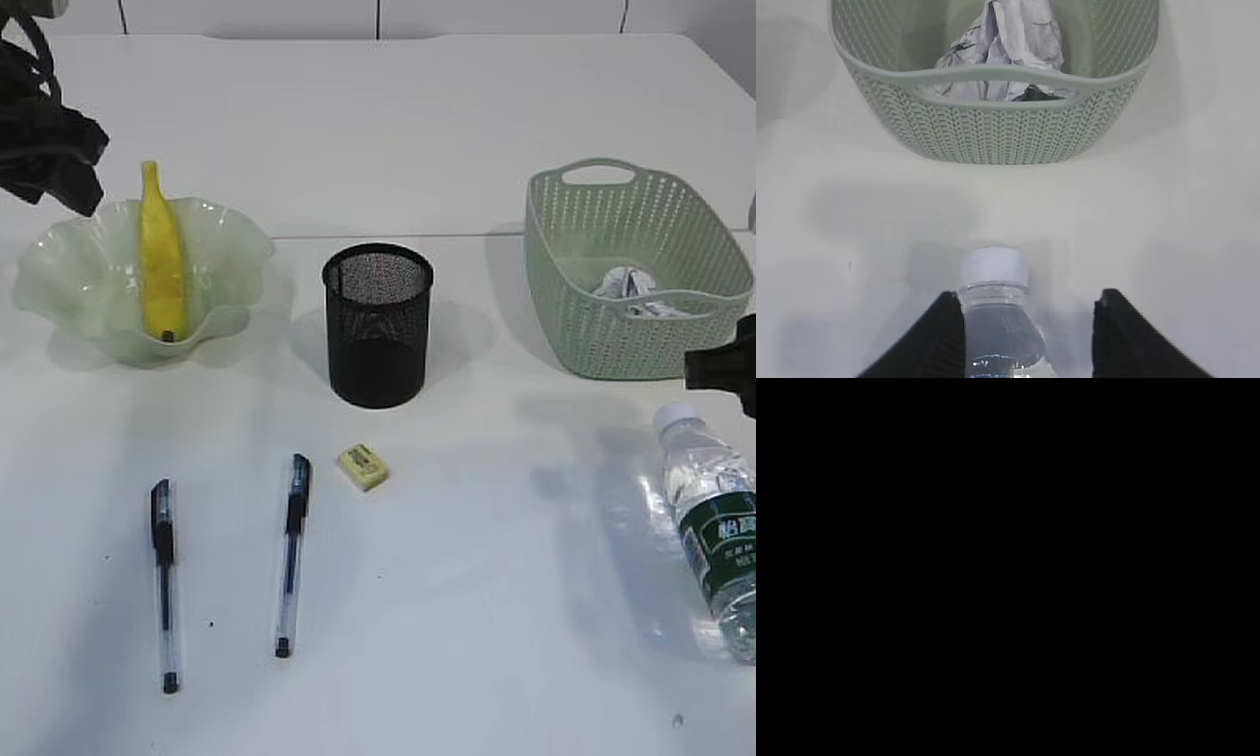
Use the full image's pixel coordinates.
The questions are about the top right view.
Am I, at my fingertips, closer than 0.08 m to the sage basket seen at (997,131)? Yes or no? no
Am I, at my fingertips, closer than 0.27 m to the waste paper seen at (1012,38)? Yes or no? yes
